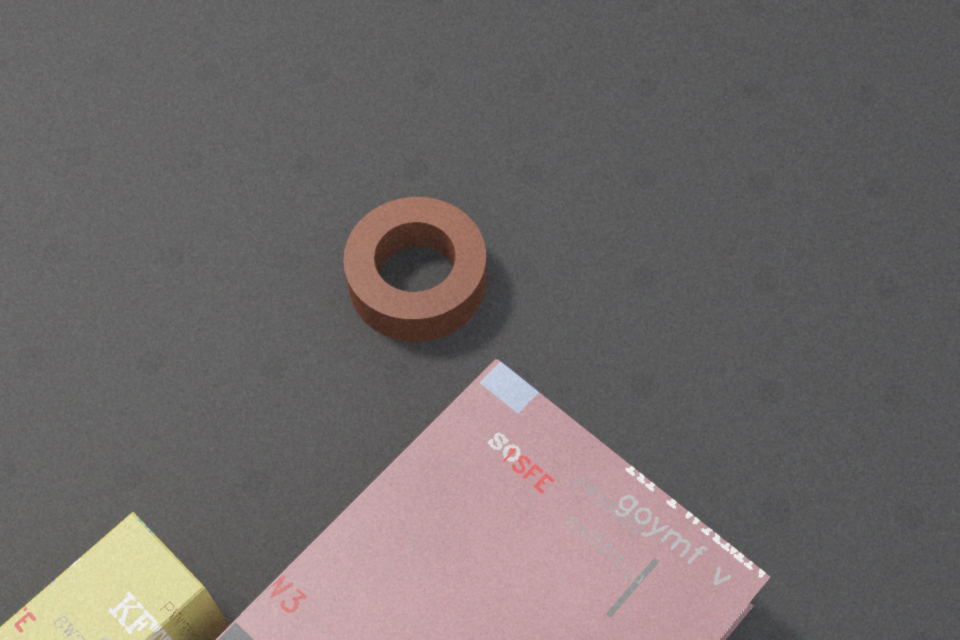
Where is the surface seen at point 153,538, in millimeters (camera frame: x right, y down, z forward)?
(-108, 72, 439)

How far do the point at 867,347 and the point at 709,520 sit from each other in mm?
98

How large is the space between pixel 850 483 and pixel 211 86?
31.7cm

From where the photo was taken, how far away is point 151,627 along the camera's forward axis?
1.395 ft

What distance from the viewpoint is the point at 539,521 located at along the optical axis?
0.452 metres

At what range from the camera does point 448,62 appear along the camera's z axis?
1.937 feet

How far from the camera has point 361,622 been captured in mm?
436

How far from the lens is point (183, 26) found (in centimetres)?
60.3

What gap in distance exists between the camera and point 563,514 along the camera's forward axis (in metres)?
0.453

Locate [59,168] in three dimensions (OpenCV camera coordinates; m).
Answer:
(-0.179, -0.065, 0.566)

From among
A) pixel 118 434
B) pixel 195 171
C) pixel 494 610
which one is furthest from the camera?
pixel 195 171

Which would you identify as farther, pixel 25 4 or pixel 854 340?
pixel 25 4

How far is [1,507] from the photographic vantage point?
1.620 feet

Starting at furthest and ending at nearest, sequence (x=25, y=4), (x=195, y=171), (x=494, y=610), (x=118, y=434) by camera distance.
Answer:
(x=25, y=4) > (x=195, y=171) > (x=118, y=434) > (x=494, y=610)

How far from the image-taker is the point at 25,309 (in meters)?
0.534

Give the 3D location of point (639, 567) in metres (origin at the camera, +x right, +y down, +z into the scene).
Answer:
(0.053, 0.083, 0.444)

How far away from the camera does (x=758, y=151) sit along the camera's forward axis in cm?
56.5

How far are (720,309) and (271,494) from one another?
19.0cm

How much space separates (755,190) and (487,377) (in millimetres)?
156

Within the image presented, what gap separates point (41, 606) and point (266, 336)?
0.142 m

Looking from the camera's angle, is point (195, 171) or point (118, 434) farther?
point (195, 171)

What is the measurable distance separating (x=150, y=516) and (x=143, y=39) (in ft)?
0.749
